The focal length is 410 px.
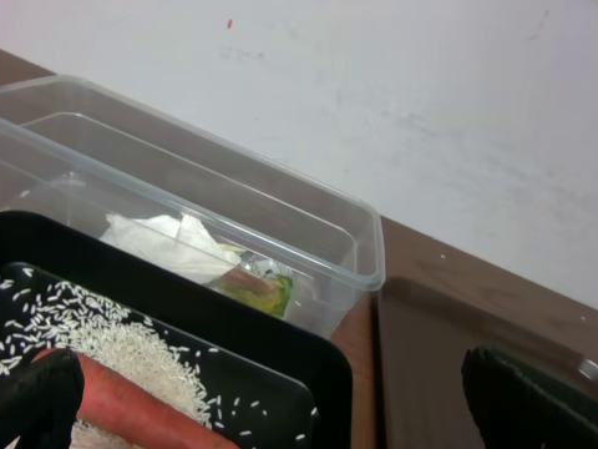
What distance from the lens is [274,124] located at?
0.59 m

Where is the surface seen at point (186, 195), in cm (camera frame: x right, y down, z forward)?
(-11.6, -3.0, 41.0)

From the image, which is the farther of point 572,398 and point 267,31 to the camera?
point 267,31

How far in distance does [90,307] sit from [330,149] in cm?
40.5

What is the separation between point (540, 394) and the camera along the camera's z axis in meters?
0.07

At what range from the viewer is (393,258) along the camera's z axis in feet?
1.74

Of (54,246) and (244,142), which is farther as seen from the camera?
(244,142)

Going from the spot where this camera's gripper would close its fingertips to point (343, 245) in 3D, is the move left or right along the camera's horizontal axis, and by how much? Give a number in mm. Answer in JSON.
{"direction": "right", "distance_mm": 48}

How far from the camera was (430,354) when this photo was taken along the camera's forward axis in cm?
39.6

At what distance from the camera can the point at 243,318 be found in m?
0.29

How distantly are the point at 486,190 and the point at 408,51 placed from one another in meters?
0.23

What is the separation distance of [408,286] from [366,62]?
294mm

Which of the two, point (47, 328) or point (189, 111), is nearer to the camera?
point (47, 328)

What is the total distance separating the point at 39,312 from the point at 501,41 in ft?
1.88

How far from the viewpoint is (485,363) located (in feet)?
0.30

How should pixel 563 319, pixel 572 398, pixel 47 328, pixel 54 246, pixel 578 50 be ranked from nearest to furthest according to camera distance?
1. pixel 572 398
2. pixel 47 328
3. pixel 54 246
4. pixel 578 50
5. pixel 563 319

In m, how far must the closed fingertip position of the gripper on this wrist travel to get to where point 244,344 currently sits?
0.21

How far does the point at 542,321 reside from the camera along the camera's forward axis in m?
0.55

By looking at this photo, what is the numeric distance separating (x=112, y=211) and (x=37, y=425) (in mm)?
237

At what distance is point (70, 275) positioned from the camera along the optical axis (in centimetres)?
29.3

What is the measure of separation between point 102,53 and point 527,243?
693mm

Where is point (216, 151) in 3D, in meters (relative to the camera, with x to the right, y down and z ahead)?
(-0.081, -0.070, 0.387)

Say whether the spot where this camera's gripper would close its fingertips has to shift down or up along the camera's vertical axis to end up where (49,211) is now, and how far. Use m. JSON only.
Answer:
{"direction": "up", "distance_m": 0.044}

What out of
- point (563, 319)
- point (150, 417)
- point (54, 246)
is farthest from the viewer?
point (563, 319)

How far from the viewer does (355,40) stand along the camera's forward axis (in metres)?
0.53

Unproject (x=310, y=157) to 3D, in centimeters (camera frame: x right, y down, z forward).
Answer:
(1.6, -9.9, 60.3)

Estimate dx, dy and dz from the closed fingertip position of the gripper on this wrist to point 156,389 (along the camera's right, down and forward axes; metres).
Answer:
(-0.085, 0.072, 0.158)
